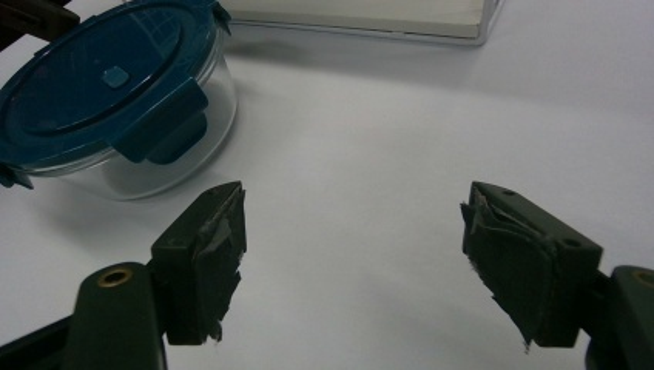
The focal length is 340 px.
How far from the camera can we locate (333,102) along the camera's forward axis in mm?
231

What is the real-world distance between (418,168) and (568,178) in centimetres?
7.2

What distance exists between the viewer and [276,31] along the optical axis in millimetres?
296

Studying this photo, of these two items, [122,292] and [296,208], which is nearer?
[122,292]

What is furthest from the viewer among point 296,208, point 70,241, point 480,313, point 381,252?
point 70,241

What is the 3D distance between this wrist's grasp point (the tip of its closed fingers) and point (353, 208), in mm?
72

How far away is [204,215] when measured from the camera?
79 millimetres

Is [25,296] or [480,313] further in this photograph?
[25,296]

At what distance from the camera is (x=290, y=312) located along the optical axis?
16.2 cm

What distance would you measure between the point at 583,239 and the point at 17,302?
28.2 centimetres

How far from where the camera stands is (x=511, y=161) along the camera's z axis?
17.6cm

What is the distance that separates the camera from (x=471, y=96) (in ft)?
0.68

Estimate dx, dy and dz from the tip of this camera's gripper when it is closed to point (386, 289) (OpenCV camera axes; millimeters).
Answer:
(19, 42, 44)

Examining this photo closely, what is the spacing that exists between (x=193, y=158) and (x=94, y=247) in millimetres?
84

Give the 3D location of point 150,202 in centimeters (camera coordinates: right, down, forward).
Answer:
(-11.7, 1.2, 22.3)

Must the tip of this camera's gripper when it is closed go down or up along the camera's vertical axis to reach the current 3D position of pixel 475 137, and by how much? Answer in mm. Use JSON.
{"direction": "up", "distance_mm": 33}

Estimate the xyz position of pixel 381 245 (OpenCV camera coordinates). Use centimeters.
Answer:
(2.8, 3.1, 16.9)

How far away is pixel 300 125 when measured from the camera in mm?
228

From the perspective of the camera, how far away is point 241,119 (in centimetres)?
24.5

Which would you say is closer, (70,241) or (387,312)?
(387,312)

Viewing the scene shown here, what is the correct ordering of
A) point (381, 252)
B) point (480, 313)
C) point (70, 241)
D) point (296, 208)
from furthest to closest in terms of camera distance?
point (70, 241) → point (296, 208) → point (381, 252) → point (480, 313)

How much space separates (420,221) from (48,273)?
0.753 feet

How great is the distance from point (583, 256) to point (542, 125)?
0.473 feet

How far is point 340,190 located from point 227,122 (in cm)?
10.1

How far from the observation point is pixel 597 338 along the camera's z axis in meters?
0.07

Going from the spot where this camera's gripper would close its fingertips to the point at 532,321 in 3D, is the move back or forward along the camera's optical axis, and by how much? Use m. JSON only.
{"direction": "back", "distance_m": 0.040}

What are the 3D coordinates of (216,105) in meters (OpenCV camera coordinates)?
(-0.075, -0.054, 0.230)
